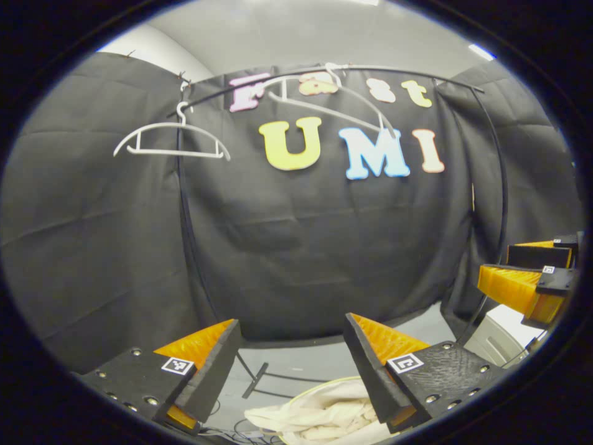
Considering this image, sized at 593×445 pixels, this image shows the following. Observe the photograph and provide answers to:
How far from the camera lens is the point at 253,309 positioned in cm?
91.0

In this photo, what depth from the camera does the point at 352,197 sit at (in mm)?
835

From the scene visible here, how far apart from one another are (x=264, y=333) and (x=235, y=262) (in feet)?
1.741

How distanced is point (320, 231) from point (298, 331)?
0.672m

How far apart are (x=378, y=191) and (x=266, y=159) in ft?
1.775

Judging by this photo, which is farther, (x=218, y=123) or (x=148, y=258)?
(x=218, y=123)

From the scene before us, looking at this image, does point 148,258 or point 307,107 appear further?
point 307,107

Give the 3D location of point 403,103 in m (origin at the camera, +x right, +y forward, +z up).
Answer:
(0.625, 0.820, 0.783)

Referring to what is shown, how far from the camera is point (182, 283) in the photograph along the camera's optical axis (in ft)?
2.693

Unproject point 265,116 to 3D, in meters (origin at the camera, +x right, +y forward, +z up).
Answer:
(-0.157, 0.904, 0.641)

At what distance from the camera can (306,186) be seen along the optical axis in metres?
0.855

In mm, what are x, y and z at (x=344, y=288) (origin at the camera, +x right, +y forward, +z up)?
(231, 879, -356)

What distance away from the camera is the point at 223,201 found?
0.896 metres

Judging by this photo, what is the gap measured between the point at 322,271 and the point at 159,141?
114.8 centimetres

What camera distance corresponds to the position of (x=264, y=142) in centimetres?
88.7

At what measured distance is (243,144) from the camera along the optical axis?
35.49 inches

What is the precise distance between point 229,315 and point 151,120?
4.265 ft

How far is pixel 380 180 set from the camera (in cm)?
81.9

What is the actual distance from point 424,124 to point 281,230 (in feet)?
3.387

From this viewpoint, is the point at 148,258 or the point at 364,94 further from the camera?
the point at 364,94

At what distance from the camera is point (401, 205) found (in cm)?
81.8
